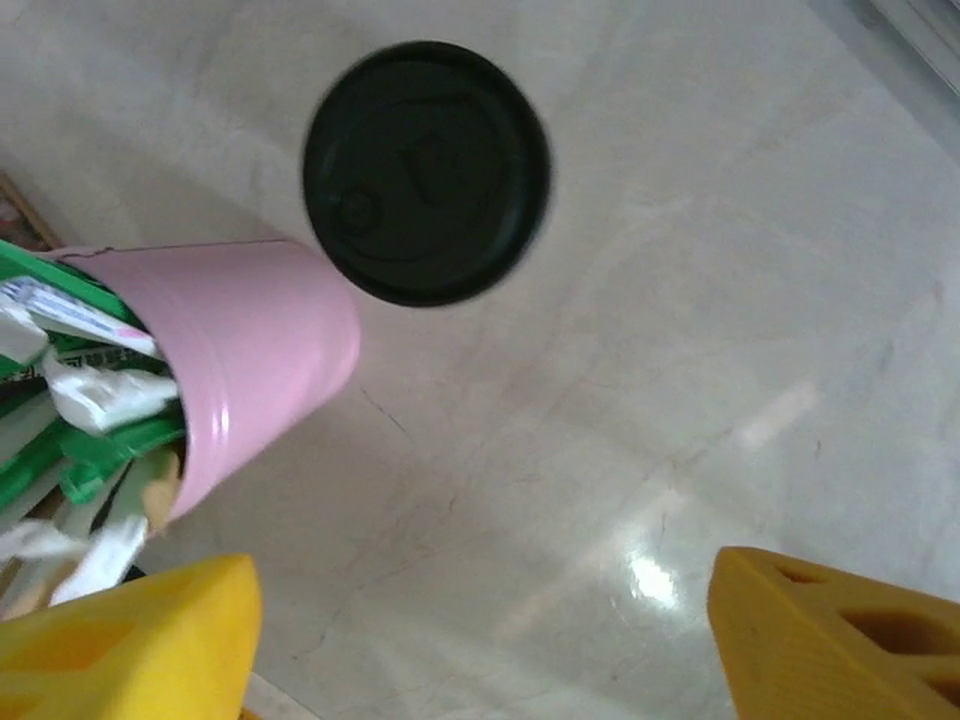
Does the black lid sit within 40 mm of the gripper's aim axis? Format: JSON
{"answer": false}
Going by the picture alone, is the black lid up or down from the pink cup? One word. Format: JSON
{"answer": "up"}
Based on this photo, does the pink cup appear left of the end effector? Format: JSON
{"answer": true}
